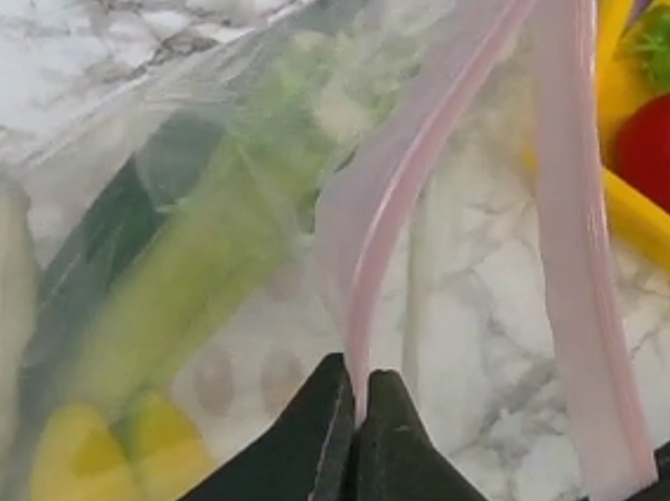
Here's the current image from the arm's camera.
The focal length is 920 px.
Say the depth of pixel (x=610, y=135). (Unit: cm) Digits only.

58.8

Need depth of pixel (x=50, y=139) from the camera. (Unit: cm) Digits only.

43.8

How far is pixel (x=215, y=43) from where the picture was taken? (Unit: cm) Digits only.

47.9

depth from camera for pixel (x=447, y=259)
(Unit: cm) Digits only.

52.7

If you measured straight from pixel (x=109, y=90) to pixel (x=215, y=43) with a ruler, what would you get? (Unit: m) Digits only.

0.061

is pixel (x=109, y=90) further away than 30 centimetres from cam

yes

